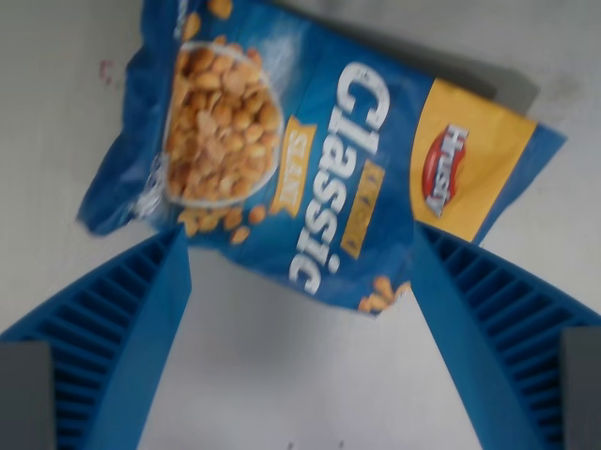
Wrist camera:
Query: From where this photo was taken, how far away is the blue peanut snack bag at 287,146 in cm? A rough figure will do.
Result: 31 centimetres
